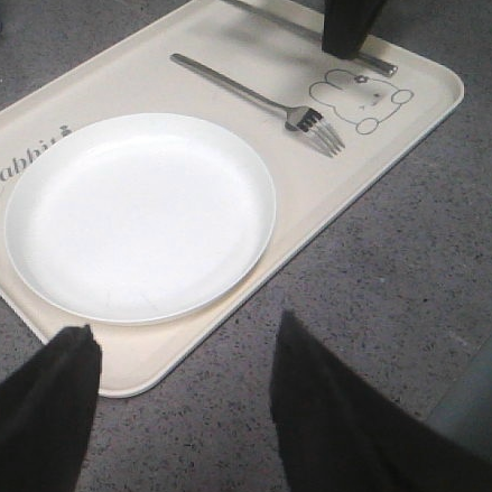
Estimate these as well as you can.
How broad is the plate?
18.0 cm
